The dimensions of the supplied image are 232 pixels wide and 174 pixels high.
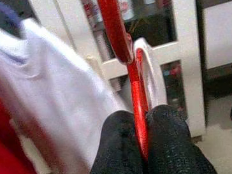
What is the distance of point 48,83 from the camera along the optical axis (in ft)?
1.017

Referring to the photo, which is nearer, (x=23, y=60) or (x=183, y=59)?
(x=23, y=60)

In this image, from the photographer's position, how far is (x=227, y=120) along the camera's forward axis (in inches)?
41.46

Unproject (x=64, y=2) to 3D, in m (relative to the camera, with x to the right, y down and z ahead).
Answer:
(-0.135, -0.220, 0.708)

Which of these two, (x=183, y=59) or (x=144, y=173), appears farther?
(x=183, y=59)

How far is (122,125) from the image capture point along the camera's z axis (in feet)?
0.261

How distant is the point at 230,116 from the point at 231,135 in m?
0.087

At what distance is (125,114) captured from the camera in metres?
0.088

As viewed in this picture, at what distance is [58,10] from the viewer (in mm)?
707

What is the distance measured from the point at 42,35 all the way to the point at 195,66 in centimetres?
68.2

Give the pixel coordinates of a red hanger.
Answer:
(114, 23)

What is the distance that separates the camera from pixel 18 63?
1.054ft

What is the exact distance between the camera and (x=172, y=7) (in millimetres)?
747

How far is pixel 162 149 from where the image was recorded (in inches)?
2.65

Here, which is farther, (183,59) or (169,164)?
(183,59)

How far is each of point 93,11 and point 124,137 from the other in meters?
0.730

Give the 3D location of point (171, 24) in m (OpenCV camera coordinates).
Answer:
(0.169, -0.185, 0.782)
